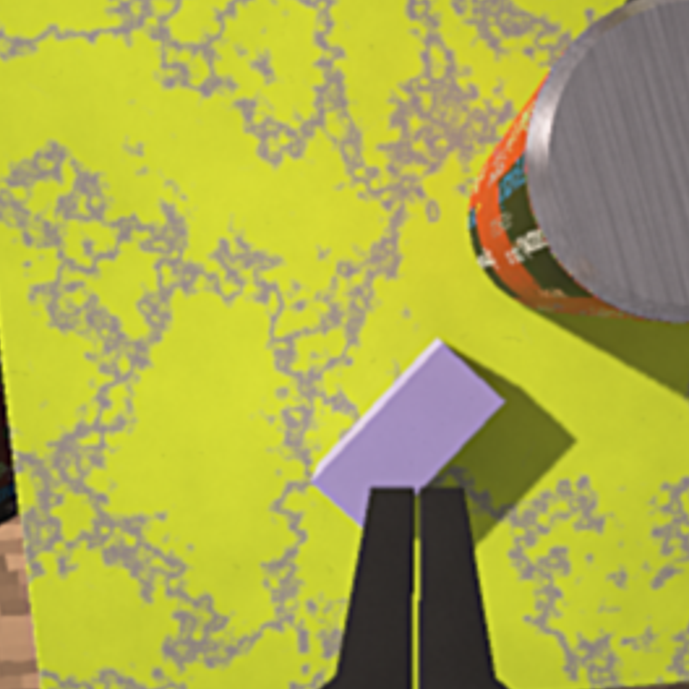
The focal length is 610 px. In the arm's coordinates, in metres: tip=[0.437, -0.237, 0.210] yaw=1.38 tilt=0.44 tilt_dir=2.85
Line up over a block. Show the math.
Block: at (408, 431)
Where the gripper would land: (403, 403)
Offset right in the image ≈ 0.002 m
Offset up in the image ≈ -0.010 m
Image right, in the arm's axes = (cos(yaw), sin(yaw)) = (cos(1.38), sin(1.38)) = (0.190, 0.982)
Image up, in the arm's axes = (-sin(yaw), cos(yaw)) = (-0.982, 0.190)
Move = offset right * image right + offset up * image up = 0.002 * (0.190, 0.982) + (-0.010) * (-0.982, 0.190) = (0.010, 0.000) m
Target = tip + move = (0.437, -0.237) + (0.010, 0.000) = (0.447, -0.237) m
Distance to move = sqrt(0.010^2 + 0.000^2) = 0.010 m
Lined up already (within 0.02 m)? 0.010 < 0.02, so yes
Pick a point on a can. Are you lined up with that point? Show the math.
Can: at (664, 165)
Where the gripper would land: (403, 403)
Offset right in the image ≈ 0.055 m
Offset up in the image ≈ 0.069 m
Image right, in the arm's axes = (cos(yaw), sin(yaw)) = (cos(1.38), sin(1.38)) = (0.190, 0.982)
Image up, in the arm's axes = (-sin(yaw), cos(yaw)) = (-0.982, 0.190)
Move = offset right * image right + offset up * image up = 0.055 * (0.190, 0.982) + 0.069 * (-0.982, 0.190) = (-0.057, 0.067) m
Target = tip + move = (0.437, -0.237) + (-0.057, 0.067) = (0.380, -0.170) m
Distance to move = sqrt((-0.057)^2 + 0.067^2) = 0.088 m
Lined up (within 0.02 m)? 0.088 >= 0.02, so no
